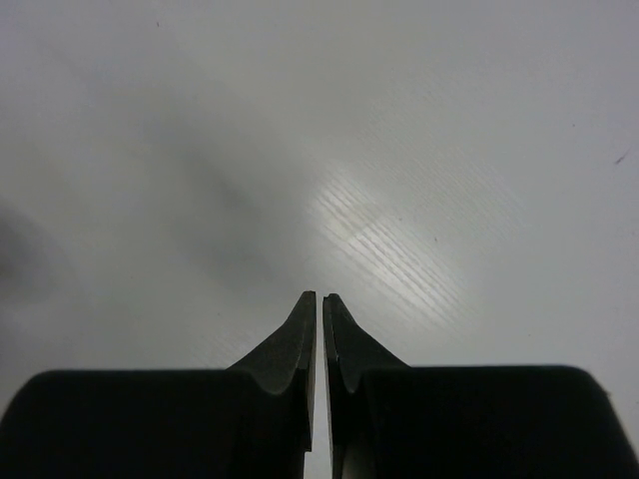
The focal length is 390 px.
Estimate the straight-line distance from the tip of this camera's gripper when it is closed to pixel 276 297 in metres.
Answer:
0.140

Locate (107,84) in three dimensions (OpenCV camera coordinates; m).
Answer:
(-0.147, -0.107, 0.260)

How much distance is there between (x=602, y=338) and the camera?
1.003 feet

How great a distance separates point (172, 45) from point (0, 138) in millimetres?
130

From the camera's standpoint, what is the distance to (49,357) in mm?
276

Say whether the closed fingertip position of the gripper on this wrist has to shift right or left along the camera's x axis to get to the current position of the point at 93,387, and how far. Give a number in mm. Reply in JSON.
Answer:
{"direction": "left", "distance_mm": 17}

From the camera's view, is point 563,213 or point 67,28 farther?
point 563,213

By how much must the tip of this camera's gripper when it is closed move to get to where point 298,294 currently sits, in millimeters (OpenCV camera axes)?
(-18, 15, 135)

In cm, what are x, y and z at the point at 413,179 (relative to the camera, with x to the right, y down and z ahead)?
(6.2, -4.7, 28.1)

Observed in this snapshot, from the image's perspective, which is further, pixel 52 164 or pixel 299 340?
pixel 52 164

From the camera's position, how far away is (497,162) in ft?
0.931

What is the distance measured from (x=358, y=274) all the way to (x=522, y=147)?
151mm

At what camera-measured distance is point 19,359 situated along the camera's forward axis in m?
0.275

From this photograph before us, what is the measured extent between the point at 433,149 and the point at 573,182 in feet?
0.361

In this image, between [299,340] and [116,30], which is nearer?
[299,340]

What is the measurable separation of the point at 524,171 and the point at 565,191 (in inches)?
1.42

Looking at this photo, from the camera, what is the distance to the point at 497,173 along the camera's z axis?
0.285 metres

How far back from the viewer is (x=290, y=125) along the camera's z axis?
27.1cm

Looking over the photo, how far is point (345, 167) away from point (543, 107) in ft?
0.495

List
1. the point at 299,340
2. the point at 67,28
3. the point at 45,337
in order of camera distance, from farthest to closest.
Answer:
the point at 45,337, the point at 67,28, the point at 299,340

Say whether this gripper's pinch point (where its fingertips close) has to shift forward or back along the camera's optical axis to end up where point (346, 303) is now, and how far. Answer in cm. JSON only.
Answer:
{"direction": "forward", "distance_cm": 13.8}

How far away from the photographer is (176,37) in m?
0.260

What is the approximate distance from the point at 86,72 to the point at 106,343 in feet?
0.612

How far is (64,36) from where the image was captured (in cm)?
25.5

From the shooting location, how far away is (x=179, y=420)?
0.102 ft

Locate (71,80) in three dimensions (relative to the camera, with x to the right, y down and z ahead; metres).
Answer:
(-0.170, -0.109, 0.258)

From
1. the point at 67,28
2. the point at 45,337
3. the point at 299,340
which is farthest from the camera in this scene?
the point at 45,337
